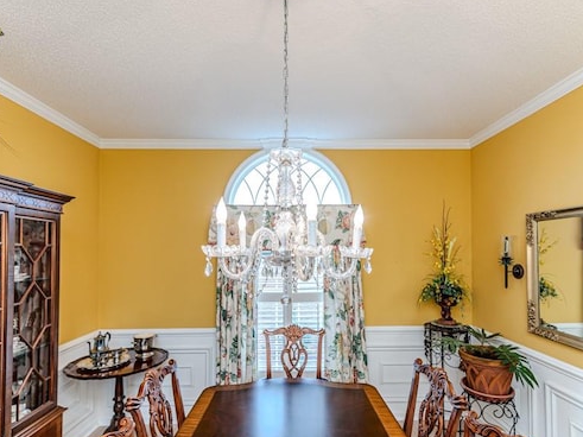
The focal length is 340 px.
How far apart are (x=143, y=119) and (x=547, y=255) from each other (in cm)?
331

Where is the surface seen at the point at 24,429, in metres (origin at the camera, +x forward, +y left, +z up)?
(1.79, 1.47, -1.16)

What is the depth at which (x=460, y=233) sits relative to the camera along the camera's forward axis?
11.6ft

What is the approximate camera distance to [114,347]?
3274 millimetres

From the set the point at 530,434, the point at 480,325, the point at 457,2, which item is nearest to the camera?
the point at 457,2

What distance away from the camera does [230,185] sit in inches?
137

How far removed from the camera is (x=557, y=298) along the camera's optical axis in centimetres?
242

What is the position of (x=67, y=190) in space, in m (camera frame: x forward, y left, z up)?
(2.85, 1.92, 0.24)

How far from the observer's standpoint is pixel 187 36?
176 cm

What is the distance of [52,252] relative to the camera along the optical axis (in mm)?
2117

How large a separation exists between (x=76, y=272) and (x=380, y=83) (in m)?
2.92

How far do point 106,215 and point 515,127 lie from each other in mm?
3806

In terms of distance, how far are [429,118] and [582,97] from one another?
0.97m

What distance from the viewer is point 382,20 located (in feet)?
5.55

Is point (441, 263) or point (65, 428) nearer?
point (65, 428)

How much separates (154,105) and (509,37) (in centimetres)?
229

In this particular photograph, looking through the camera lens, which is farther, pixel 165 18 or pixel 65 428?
pixel 65 428

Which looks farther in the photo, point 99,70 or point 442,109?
point 442,109

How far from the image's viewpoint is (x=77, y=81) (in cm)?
219

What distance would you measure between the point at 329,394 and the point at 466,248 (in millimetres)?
2245

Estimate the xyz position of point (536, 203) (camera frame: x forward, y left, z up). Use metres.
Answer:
(2.65, -1.84, 0.11)

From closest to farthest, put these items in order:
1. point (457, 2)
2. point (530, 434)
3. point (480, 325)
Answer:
point (457, 2), point (530, 434), point (480, 325)

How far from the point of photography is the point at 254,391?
212 centimetres
